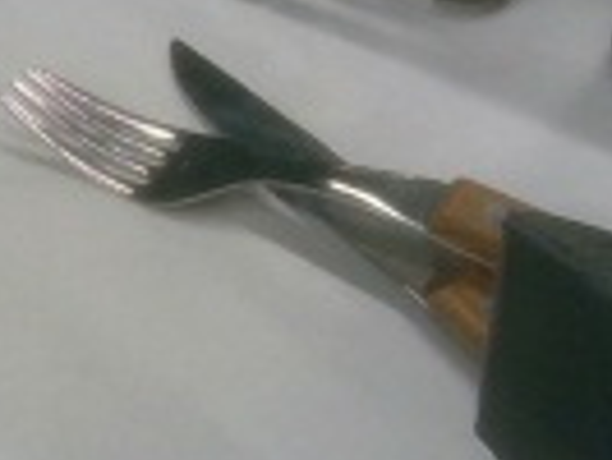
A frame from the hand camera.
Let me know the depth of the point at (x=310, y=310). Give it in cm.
approx. 20.1 cm
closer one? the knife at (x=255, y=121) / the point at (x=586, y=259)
the point at (x=586, y=259)
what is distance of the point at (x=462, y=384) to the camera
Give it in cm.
approx. 19.0 cm
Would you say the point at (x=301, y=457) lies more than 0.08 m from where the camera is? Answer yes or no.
yes
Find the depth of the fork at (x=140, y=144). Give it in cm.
approx. 23.2 cm
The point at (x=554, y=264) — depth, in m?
approx. 0.096 m
